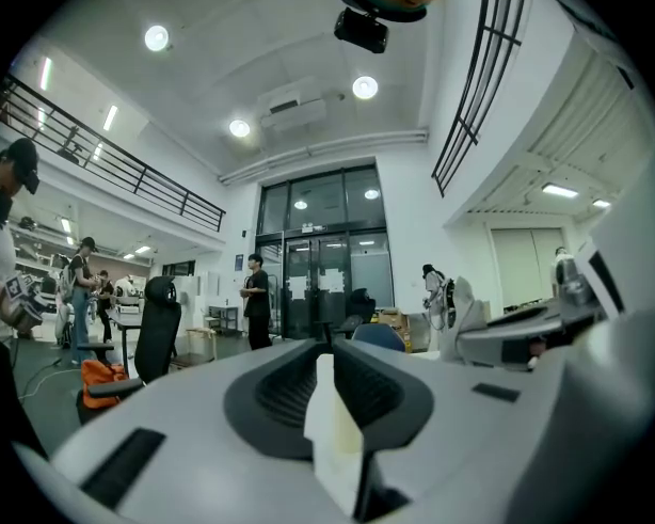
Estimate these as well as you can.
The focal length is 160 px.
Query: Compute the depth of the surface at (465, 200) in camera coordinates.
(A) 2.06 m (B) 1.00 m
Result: A
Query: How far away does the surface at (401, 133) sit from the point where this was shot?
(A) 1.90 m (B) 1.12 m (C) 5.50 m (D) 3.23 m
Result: D
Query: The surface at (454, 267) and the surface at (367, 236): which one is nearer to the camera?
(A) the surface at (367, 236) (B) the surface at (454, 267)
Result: B
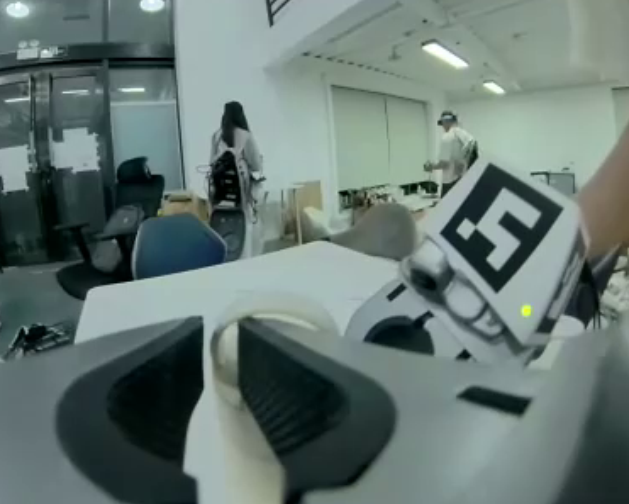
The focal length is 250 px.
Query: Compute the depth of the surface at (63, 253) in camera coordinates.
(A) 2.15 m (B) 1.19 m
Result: A
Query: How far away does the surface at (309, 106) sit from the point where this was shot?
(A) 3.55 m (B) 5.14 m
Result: A
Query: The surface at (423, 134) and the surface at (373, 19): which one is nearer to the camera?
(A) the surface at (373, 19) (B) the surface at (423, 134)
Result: A
